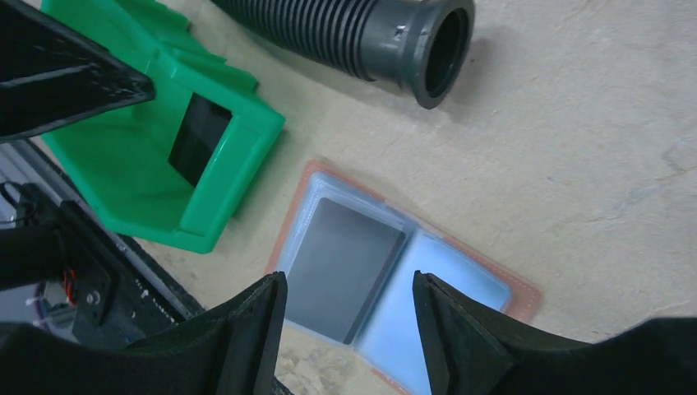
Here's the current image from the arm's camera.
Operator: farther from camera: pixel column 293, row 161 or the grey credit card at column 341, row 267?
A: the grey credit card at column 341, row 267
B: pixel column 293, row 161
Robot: B
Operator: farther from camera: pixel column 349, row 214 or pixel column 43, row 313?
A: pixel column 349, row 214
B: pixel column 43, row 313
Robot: B
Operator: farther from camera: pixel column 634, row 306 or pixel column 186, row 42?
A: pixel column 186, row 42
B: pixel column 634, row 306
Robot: A
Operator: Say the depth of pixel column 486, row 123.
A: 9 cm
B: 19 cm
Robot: B
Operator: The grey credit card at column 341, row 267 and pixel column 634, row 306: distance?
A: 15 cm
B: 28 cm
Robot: A
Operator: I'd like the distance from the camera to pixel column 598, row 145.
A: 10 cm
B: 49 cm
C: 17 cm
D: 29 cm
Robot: C
